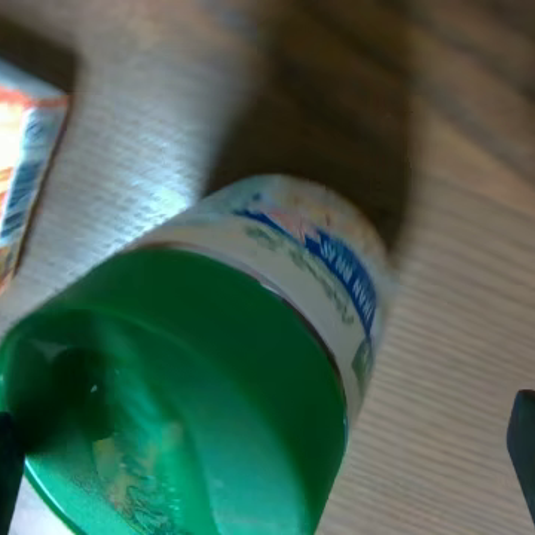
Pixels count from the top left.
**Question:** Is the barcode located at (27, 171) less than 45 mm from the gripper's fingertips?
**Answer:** no

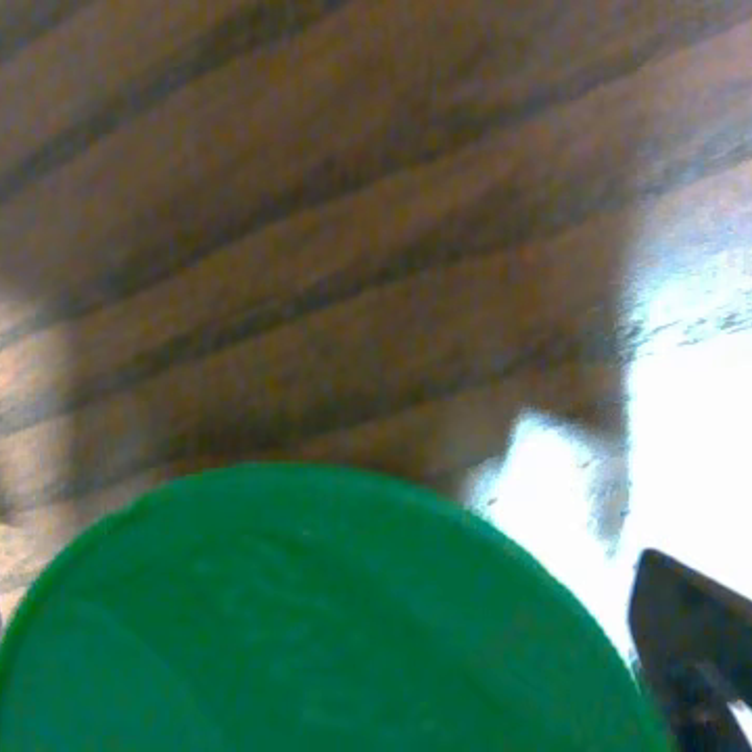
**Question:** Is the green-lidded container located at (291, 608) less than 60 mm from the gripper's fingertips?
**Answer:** yes

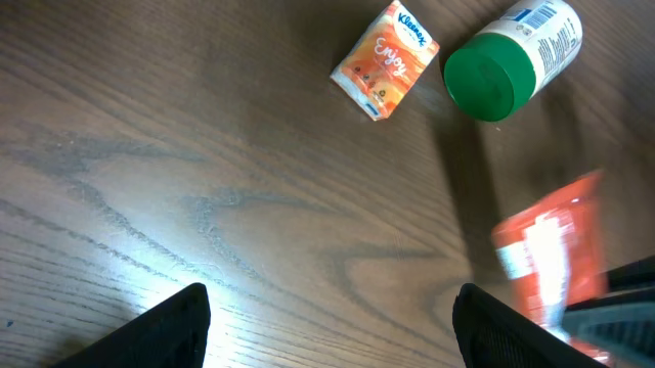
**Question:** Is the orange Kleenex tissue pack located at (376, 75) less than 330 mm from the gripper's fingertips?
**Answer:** yes

